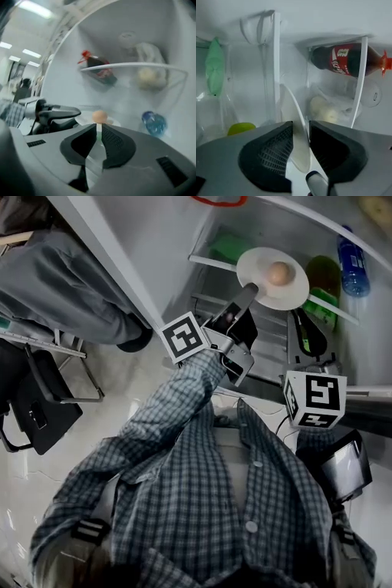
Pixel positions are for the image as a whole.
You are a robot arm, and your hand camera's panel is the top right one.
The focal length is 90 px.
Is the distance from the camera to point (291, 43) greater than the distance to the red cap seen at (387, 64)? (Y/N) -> Y
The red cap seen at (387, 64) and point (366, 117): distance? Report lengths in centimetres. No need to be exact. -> 31 cm
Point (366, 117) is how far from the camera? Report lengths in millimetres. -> 377 mm
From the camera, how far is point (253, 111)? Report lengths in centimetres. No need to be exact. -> 41 cm
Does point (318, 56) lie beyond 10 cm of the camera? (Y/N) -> Y
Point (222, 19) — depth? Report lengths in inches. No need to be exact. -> 4 in
